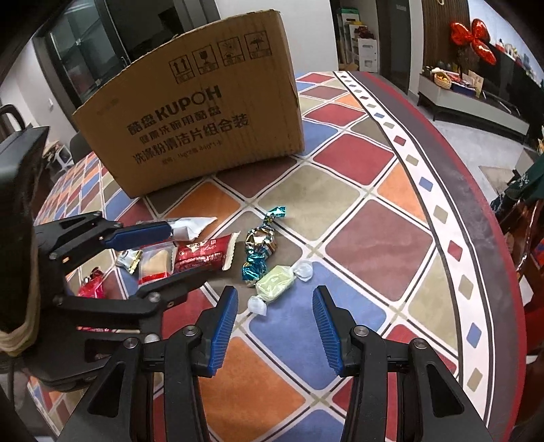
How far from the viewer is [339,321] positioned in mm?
85

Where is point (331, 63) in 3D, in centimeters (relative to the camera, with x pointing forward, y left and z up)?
(89.7, -32.8, 100.3)

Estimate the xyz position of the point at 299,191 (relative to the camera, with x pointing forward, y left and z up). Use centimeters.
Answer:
(18.7, -2.2, 3.9)

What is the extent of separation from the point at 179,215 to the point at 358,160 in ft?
0.64

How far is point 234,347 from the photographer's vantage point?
0.12 metres

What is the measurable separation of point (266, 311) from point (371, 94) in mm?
387

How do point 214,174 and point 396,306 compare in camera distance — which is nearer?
point 396,306

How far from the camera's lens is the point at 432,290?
116 millimetres

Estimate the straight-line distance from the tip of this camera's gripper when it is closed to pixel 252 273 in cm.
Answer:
2.3

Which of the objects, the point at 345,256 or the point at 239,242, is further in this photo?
the point at 239,242

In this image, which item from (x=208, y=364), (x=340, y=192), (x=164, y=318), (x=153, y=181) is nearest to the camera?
(x=208, y=364)

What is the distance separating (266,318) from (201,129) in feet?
0.56

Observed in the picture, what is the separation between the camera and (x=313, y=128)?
24.1 cm

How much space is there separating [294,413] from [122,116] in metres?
0.28

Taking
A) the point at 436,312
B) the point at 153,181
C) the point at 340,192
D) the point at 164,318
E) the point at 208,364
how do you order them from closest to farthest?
the point at 208,364, the point at 436,312, the point at 164,318, the point at 340,192, the point at 153,181

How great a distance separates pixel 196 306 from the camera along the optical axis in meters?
0.15

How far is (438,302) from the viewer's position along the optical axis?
0.11m

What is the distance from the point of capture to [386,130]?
21.6cm

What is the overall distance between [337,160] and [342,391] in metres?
0.20

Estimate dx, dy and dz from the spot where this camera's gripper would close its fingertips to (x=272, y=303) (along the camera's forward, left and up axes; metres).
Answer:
(0.009, 0.003, -0.011)

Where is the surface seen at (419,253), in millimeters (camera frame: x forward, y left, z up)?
(132, -109, -14)

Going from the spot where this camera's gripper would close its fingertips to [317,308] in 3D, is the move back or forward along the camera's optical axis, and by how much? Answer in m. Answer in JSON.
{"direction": "back", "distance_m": 0.020}

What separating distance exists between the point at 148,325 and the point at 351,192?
18.1 centimetres

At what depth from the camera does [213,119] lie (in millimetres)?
163

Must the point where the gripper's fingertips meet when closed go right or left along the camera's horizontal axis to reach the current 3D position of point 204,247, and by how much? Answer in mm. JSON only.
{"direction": "left", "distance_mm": 54}

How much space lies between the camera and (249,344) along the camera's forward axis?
12.5 cm

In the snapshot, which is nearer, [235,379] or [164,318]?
[235,379]
